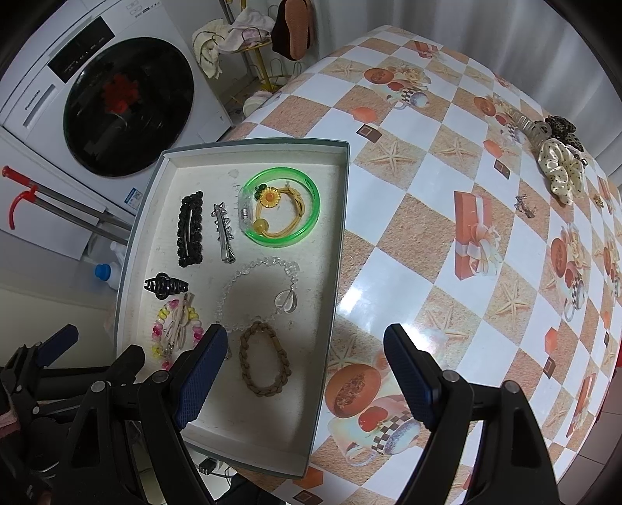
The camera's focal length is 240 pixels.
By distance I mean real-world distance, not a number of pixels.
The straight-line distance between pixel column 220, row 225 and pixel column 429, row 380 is 8.2 in.
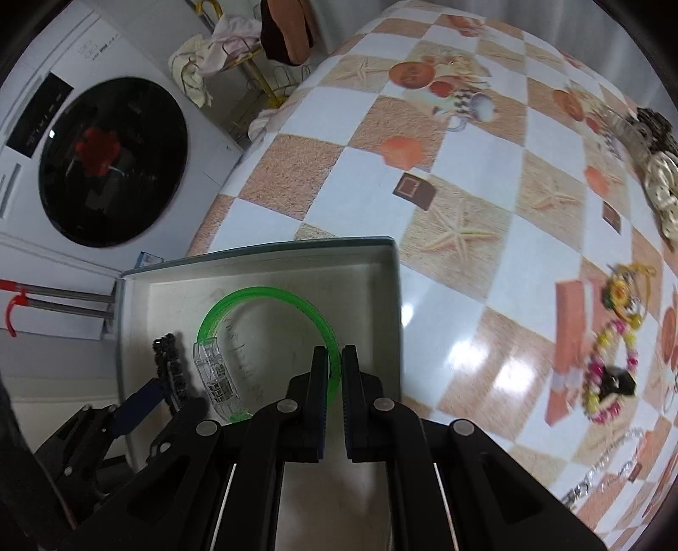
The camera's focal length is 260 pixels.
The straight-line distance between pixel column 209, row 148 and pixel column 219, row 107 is 12.5 in.
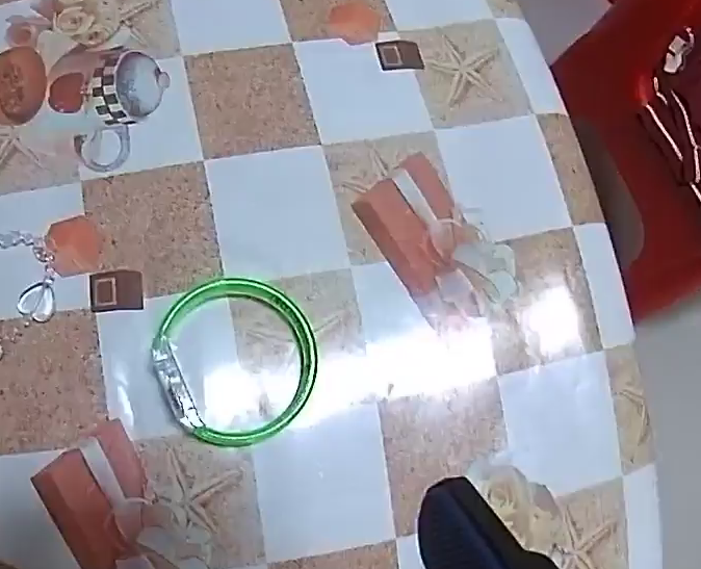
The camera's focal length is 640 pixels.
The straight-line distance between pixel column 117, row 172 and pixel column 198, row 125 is 2.0 in.
